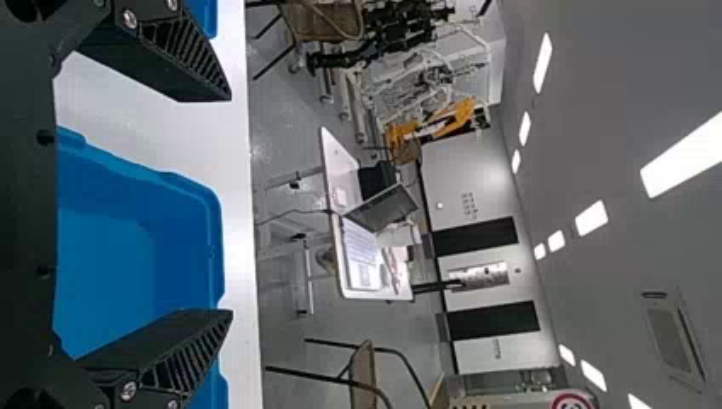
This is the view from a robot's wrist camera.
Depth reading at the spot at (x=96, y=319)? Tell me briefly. 1.1 feet.
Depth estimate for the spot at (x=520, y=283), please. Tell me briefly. 26.2 feet, roughly.
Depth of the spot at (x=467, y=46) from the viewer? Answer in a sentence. I'd estimate 19.3 feet.
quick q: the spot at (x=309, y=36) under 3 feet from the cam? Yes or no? No.
